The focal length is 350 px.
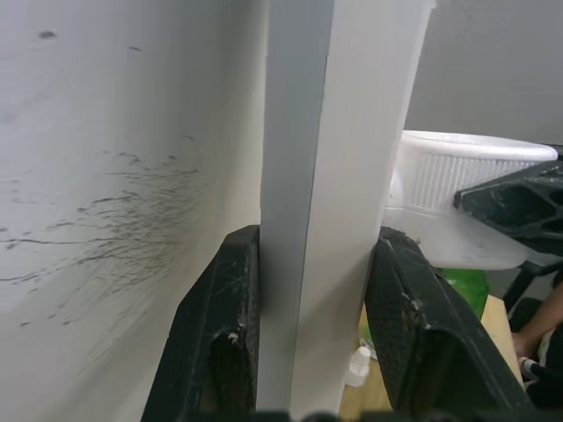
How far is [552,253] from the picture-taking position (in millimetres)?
103

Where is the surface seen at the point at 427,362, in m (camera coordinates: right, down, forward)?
(0.027, 0.028, 0.062)

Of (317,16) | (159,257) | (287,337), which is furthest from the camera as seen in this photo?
(159,257)

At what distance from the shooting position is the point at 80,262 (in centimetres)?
9.2

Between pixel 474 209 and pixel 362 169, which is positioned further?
pixel 474 209

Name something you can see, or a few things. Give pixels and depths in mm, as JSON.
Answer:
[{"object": "strip", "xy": [326, 176], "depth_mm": 70}]

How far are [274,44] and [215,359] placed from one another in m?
0.059

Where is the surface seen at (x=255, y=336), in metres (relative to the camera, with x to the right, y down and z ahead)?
(-0.005, 0.028, 0.074)

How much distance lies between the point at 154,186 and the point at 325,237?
0.062 m

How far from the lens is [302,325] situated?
8.6 centimetres

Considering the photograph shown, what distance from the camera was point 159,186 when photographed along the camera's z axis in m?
0.114

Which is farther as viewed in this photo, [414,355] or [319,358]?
[319,358]

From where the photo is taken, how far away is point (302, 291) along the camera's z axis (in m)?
0.081

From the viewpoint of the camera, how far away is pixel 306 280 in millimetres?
80

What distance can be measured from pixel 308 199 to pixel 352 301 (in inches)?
1.23

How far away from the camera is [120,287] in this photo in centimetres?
11.1

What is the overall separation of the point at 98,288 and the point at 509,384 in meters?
0.103

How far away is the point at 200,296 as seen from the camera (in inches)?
2.67
